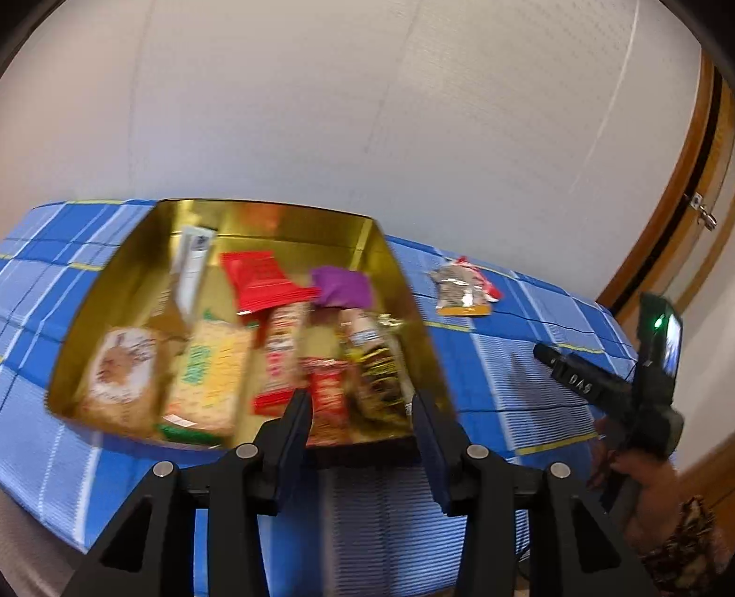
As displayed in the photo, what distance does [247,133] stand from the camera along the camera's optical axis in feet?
1.098

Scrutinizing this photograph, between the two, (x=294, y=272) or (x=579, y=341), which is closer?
(x=294, y=272)

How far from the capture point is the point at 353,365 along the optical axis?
200 mm

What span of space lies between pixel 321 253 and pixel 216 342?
0.184 meters

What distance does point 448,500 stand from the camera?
0.199 feet

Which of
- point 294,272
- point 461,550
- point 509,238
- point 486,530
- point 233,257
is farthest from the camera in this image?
point 509,238

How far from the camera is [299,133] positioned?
0.350 metres

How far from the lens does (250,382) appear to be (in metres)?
0.183

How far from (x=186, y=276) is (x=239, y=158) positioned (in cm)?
23.2

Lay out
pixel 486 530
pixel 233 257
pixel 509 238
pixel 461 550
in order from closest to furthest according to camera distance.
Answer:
1. pixel 486 530
2. pixel 461 550
3. pixel 233 257
4. pixel 509 238

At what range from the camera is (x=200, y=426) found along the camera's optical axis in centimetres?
13.5

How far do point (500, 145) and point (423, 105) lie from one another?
0.460ft

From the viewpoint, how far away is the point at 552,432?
221 mm

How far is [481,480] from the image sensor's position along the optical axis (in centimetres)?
6.0

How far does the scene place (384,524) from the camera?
0.446ft

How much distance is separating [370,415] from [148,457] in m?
0.149

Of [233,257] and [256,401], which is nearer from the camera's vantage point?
[256,401]

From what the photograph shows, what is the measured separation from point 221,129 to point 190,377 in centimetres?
35.1

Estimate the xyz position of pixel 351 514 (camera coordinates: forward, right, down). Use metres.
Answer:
(0.138, -0.009, 0.128)

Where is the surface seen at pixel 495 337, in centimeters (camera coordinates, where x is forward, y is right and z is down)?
(30.7, 14.7, 4.3)

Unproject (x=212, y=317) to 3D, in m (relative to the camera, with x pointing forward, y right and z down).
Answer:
(0.191, -0.114, 0.013)

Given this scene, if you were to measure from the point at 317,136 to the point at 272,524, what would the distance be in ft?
1.402

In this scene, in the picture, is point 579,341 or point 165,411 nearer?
point 165,411
